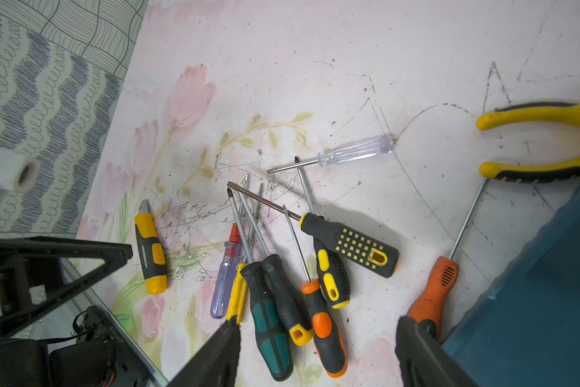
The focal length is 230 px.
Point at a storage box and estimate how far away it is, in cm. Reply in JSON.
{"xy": [559, 283], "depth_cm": 16.1}
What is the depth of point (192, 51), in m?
0.405
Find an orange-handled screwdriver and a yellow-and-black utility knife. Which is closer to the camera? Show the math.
Orange-handled screwdriver: pixel (432, 294), depth: about 18.1 cm
Yellow-and-black utility knife: pixel (150, 253), depth: about 33.4 cm
Compare the depths: 18.1 < 33.4
Closer: orange-handled screwdriver
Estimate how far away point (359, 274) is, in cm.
22.4
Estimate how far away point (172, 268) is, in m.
0.337
